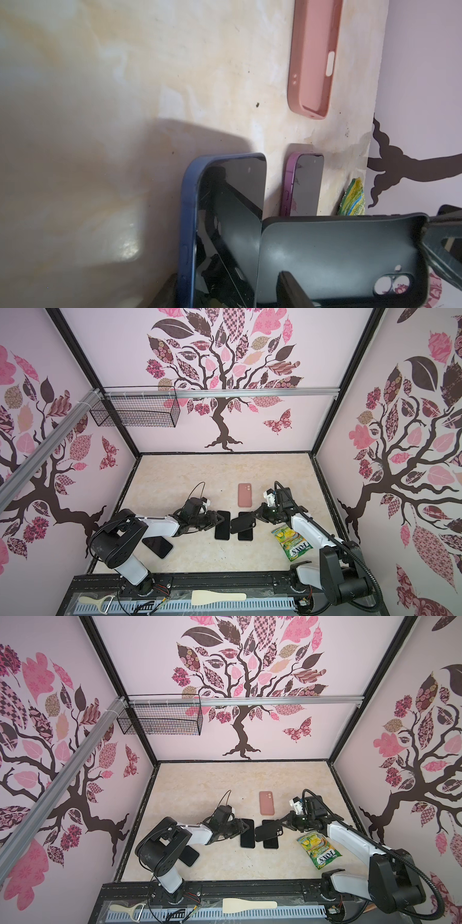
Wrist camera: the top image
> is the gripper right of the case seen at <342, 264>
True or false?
False.
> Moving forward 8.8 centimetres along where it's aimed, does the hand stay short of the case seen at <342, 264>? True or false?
False.
